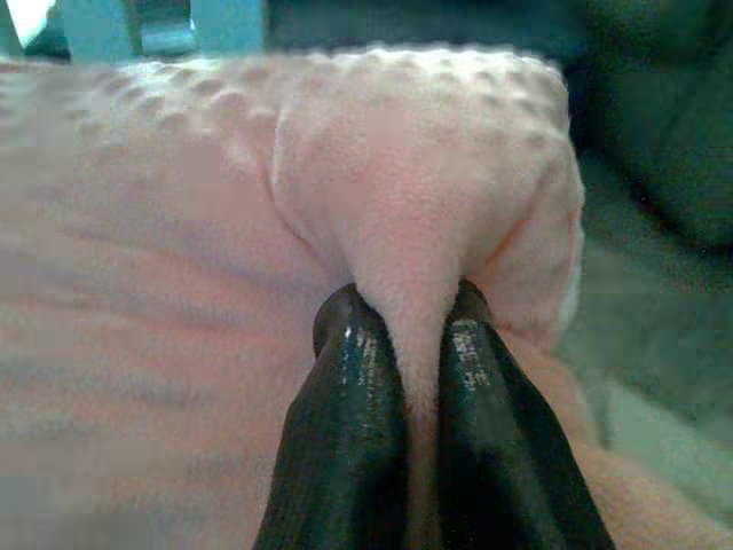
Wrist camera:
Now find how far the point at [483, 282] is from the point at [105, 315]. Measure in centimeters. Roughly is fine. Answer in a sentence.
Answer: The estimated distance from the point at [483, 282] to the point at [105, 315] is 9 cm.
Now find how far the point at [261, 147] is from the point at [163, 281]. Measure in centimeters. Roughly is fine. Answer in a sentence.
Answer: The estimated distance from the point at [261, 147] to the point at [163, 281] is 4 cm.
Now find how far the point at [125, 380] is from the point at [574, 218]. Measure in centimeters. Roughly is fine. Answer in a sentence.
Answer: The estimated distance from the point at [125, 380] to the point at [574, 218] is 11 cm.
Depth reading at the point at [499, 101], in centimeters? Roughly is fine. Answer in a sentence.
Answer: The estimated depth of the point at [499, 101] from the camera is 12 cm.
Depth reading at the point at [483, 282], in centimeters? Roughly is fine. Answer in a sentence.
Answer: The estimated depth of the point at [483, 282] from the camera is 10 cm.
